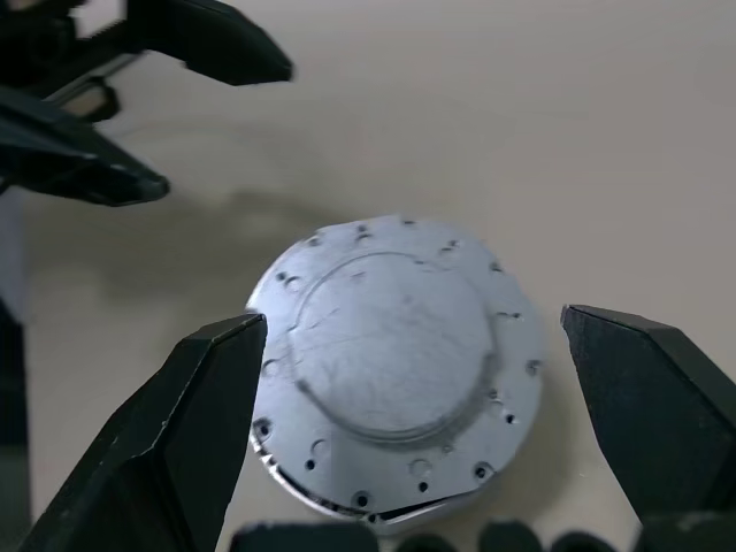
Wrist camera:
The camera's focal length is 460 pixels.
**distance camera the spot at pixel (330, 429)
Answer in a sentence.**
The depth of the spot at pixel (330, 429) is 12.4cm.

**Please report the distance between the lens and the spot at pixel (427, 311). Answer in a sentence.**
The picture puts the spot at pixel (427, 311) at a depth of 13.5cm.

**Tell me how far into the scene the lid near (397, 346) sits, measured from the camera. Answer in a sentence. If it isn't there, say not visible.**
The lid near (397, 346) is at a depth of 13.0cm.

